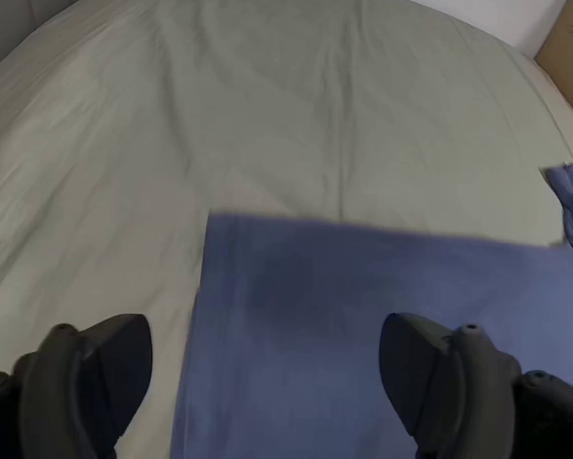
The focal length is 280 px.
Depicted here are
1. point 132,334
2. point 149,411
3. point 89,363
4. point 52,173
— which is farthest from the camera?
point 52,173

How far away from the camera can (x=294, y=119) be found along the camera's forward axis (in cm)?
25.5

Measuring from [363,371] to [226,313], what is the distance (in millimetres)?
95

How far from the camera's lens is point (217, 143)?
0.23 meters

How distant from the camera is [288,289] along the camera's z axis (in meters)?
0.18

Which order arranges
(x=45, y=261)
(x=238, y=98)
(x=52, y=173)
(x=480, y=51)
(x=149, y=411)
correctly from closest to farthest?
(x=149, y=411) < (x=45, y=261) < (x=52, y=173) < (x=238, y=98) < (x=480, y=51)

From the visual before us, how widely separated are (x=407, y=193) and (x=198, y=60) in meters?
0.27

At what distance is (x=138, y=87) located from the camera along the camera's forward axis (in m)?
0.25

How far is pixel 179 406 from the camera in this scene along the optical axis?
0.14 meters

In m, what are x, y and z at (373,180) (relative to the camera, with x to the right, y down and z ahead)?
(0.076, -0.041, 0.238)

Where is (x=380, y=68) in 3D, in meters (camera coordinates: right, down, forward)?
(0.133, -0.215, 0.333)

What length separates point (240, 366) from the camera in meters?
0.16

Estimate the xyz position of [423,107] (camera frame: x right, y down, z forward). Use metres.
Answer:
(0.174, -0.146, 0.307)

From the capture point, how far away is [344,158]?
0.799 feet

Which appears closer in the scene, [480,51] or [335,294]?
[335,294]

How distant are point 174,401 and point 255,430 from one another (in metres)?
0.05

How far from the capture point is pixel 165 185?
20.3 cm

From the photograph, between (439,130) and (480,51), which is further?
(480,51)

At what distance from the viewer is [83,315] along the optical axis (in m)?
0.15

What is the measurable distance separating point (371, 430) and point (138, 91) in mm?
355

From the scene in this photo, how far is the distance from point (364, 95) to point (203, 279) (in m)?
0.26

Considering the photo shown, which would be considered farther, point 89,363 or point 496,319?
point 496,319

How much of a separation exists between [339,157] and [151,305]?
0.19 metres
